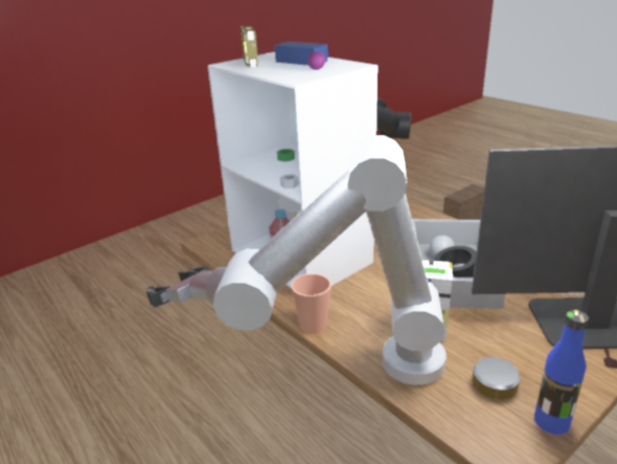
Camera-to-bottle at pixel x=563, y=377 range?
2.8 feet.
how far away is the block at pixel x=297, y=52 from the camera in this shot
4.0 feet.
How far does the can at pixel x=496, y=378 lie from the point of view of this shot?
3.3 feet.
